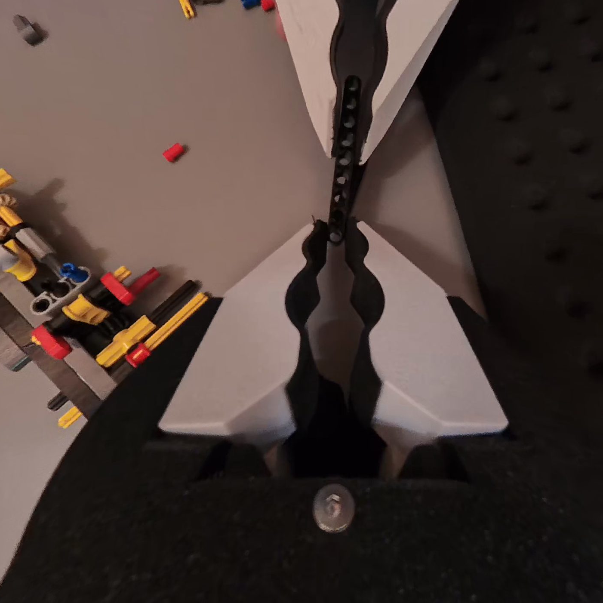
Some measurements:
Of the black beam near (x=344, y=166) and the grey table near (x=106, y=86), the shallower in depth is the black beam.
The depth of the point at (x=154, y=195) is 17.7 cm.
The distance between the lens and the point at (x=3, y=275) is 15.9 cm.
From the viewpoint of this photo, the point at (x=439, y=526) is 4.9 cm away.
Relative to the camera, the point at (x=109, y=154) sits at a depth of 18.4 cm.
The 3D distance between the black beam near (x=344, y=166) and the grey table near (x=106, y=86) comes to 14.9 cm.
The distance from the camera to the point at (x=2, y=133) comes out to 19.5 cm.
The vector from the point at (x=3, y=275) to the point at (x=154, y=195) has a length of 6.7 cm.
